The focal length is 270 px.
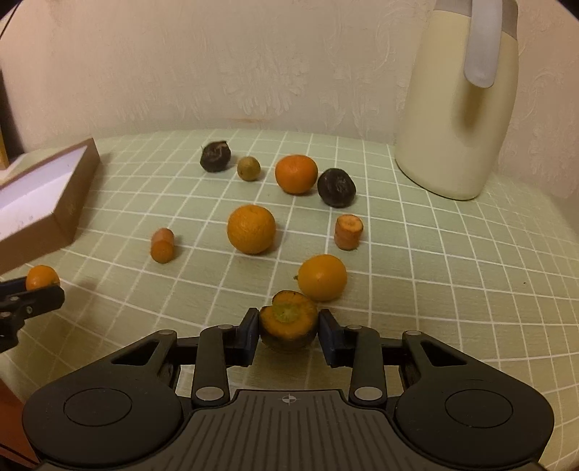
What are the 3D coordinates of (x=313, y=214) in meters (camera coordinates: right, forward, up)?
(0.028, 0.258, 0.034)

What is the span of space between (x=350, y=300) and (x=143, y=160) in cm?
33.8

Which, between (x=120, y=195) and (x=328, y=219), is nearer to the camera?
(x=328, y=219)

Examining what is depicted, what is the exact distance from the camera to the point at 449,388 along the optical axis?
5.2 cm

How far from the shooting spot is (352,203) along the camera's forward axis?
10.58 inches

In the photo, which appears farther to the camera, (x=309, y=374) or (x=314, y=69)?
(x=314, y=69)

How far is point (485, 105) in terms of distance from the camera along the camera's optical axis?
182 millimetres

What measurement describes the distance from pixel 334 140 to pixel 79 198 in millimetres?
358

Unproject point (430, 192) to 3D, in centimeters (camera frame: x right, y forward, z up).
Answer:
(17.5, 28.6, 6.9)

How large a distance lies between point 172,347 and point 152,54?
468mm

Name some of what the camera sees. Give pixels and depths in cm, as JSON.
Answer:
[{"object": "cream jug", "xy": [460, 98], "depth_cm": 19.1}, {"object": "green crown", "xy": [288, 319], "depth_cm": 12.6}]

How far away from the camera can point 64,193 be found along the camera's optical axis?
0.743 feet

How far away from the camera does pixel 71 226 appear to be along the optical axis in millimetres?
238

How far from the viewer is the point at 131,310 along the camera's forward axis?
0.612 ft

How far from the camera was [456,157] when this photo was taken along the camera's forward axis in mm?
237

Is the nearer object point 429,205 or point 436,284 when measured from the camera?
point 436,284

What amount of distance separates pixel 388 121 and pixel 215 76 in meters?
0.276

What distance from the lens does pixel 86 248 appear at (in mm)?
230
